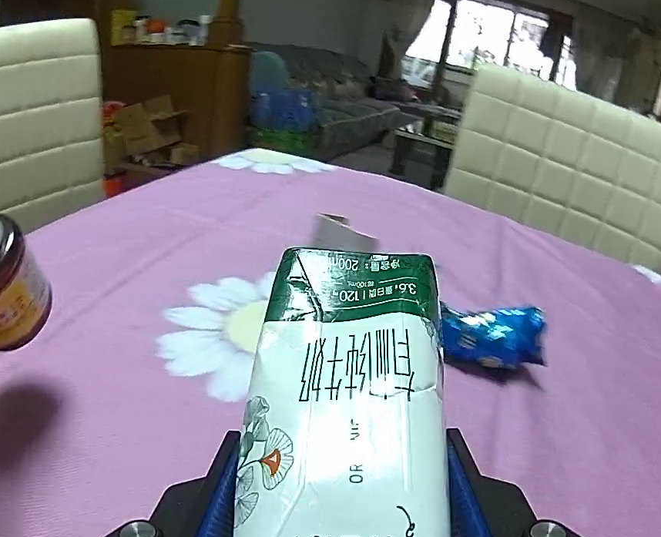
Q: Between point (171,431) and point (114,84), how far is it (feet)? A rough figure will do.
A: It comes to 9 feet.
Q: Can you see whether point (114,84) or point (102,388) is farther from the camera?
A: I'd go with point (114,84).
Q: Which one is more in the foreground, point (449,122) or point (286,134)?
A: Point (286,134) is nearer the lens.
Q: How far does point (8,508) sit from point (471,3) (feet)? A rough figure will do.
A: roughly 20 feet
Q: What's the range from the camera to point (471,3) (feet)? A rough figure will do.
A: It's about 16 feet away.
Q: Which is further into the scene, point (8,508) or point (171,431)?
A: Point (171,431) is further away.
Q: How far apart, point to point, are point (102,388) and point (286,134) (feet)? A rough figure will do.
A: Around 8 feet, point to point.
